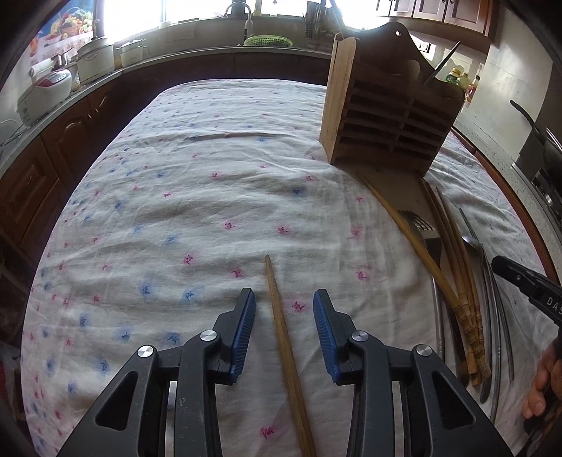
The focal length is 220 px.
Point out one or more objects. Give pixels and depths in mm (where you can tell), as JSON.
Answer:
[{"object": "wooden slatted utensil holder", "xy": [390, 116], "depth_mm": 171}, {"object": "rice cooker", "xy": [42, 95]}, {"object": "pan handle", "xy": [528, 118]}, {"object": "tablecloth", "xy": [176, 211], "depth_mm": 156}, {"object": "lone wooden chopstick", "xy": [281, 330], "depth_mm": 114}]

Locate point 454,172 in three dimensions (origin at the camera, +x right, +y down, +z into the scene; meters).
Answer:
(0.285, -0.114, 0.266)

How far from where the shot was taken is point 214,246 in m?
0.142

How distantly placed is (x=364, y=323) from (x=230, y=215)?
0.120 meters

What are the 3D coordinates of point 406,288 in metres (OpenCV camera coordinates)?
(0.090, 0.035, 0.138)

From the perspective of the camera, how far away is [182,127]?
0.246 metres

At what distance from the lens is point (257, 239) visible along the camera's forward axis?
5.88 inches

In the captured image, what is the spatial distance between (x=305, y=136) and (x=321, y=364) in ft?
0.809

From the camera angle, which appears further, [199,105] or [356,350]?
[199,105]

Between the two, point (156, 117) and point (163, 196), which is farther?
point (156, 117)

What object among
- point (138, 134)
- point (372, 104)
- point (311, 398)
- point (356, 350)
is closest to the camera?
point (356, 350)

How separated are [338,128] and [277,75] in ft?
3.632

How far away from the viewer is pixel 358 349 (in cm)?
6.9

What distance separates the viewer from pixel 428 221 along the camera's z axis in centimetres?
18.6

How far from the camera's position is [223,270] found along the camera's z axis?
0.133 meters

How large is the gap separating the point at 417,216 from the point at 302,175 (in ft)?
0.401

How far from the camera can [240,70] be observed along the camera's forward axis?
0.889m

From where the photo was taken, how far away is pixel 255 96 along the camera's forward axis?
32.9cm
